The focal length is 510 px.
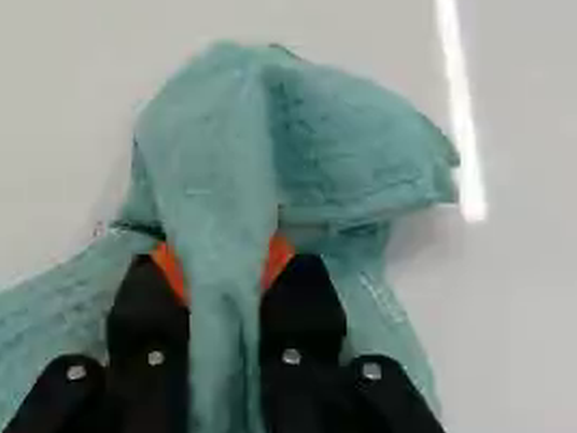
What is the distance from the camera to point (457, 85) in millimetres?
279

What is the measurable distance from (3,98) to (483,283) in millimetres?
232

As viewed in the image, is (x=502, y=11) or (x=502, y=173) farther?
(x=502, y=11)

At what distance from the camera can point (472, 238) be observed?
238mm

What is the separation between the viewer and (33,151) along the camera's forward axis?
0.218 m

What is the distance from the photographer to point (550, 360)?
0.721ft

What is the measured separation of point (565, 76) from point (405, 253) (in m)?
0.152

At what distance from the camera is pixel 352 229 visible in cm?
20.2

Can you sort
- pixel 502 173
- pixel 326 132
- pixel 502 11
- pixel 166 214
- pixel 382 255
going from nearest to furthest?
1. pixel 166 214
2. pixel 326 132
3. pixel 382 255
4. pixel 502 173
5. pixel 502 11

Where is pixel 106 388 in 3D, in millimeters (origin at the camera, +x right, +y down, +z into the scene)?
(-44, 41, 124)

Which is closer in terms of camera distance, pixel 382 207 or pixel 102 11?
pixel 382 207

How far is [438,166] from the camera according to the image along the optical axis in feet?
0.655

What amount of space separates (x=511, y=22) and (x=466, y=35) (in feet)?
0.109

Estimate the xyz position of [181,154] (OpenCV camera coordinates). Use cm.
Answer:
(-3.3, -1.9, 15.5)

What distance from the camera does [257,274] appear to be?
137 mm

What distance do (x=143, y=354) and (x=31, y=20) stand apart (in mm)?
212

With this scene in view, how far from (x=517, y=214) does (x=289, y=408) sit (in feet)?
0.554

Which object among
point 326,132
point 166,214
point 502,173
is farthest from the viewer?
point 502,173

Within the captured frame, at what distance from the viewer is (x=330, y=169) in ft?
0.612

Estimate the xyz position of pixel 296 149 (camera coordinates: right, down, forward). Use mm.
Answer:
(2, -24, 183)

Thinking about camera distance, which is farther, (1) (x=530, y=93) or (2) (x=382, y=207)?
(1) (x=530, y=93)

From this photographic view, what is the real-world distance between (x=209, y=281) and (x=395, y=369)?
0.050 metres

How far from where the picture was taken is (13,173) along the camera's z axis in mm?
212
